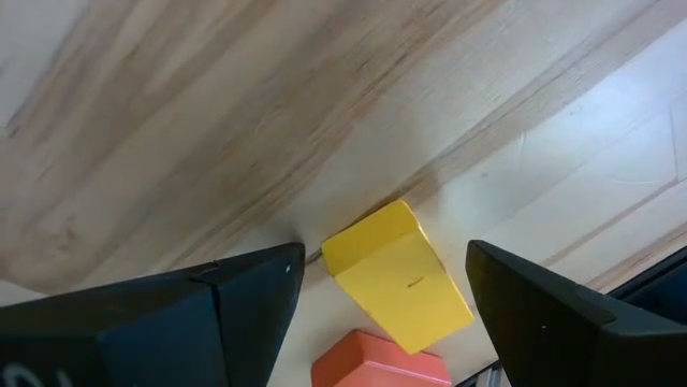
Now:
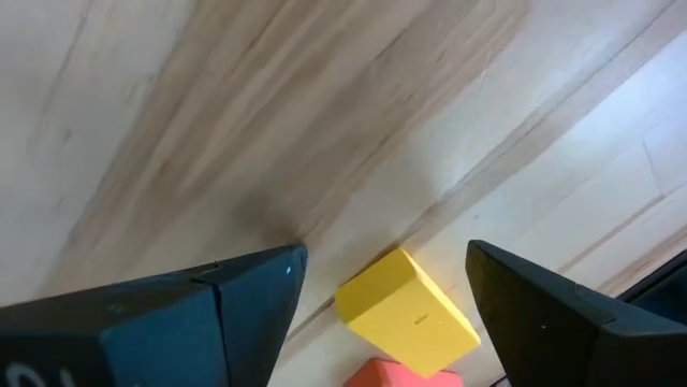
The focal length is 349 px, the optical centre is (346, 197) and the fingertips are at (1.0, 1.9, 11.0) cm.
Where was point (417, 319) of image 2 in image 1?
[411, 281]
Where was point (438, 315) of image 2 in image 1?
[434, 279]
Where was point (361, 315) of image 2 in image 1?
[351, 268]
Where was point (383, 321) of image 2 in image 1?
[374, 280]
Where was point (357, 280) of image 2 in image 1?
[348, 232]
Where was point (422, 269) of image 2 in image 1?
[421, 226]
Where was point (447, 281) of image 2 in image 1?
[444, 248]
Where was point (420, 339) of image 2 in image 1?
[412, 305]
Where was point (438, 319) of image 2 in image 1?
[434, 284]
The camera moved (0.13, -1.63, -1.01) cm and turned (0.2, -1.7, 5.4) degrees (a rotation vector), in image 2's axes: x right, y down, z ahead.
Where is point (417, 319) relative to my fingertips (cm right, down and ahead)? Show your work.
Match in image 1: (411, 281)
Lens distortion: small
Without the rotation = (411, 281) rotated by (-0.2, 1.7, -5.4) degrees = (430, 276)
Disparity in y = 276 − 319 = -43 px
Pixels from centre = 276 − 197 = 79 px
Depth = (focal length × move down − pixels from centre × move ahead) / disparity = (349 × (-1.63) − 79 × (-1.01)) / (-43) = (-568.87 − (-79.79)) / (-43) = -489.08 / (-43) = 11.4 cm
Right of the camera = (x − centre x) × depth / focal length = (417 − 346) × 11.4 / 349 = 2.3 cm
Down from the camera = (y − centre y) × depth / focal length = (319 − 197) × 11.4 / 349 = 4.0 cm
Offset = (right, down, depth) − fingertips = (2.3, 4.0, 11.4) − (1.0, 1.9, 11.0) = (1.3, 2.1, 0.4) cm
Between the fingers? no
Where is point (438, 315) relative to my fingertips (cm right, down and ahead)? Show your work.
Match in image 1: (434, 279)
Lens distortion: small
Without the rotation = (434, 279) rotated by (-0.2, 1.7, -5.4) degrees = (453, 272)
Disparity in y = 272 − 315 = -43 px
Pixels from centre = 272 − 197 = 75 px
Depth = (focal length × move down − pixels from centre × move ahead) / disparity = (349 × (-1.63) − 75 × (-1.01)) / (-43) = (-568.87 − (-75.75)) / (-43) = -493.12 / (-43) = 11.5 cm
Right of the camera = (x − centre x) × depth / focal length = (438 − 346) × 11.5 / 349 = 3.0 cm
Down from the camera = (y − centre y) × depth / focal length = (315 − 197) × 11.5 / 349 = 3.9 cm
Offset = (right, down, depth) − fingertips = (3.0, 3.9, 11.5) − (1.0, 1.9, 11.0) = (2.0, 2.0, 0.5) cm
Between the fingers? no
